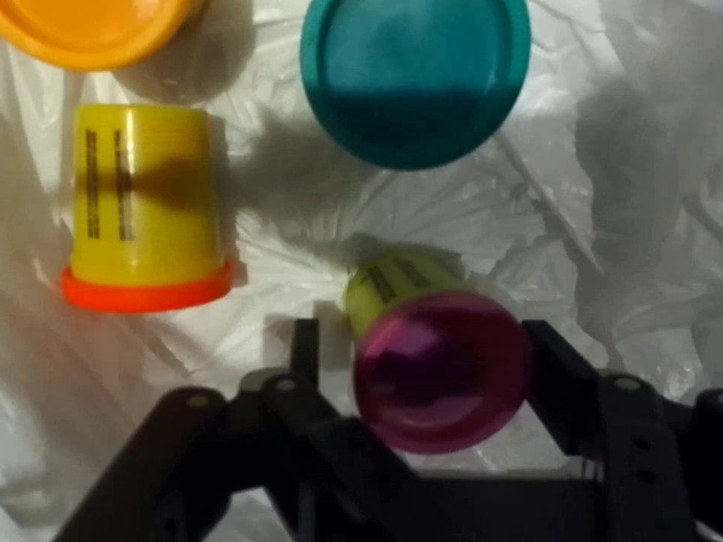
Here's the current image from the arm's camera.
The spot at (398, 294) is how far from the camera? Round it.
Depth: 15 cm.
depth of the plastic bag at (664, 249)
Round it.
The camera is 17 cm from the plastic bag at (664, 249).
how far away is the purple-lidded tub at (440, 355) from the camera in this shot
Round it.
Estimated at 15 cm.
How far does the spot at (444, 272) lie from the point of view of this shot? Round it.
Close to 17 cm.
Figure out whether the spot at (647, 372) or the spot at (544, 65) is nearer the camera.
The spot at (544, 65), it seems.
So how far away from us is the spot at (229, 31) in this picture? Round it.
I'd say 16 cm.
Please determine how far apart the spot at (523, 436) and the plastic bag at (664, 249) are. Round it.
approx 9 cm
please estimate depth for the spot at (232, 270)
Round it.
18 cm.
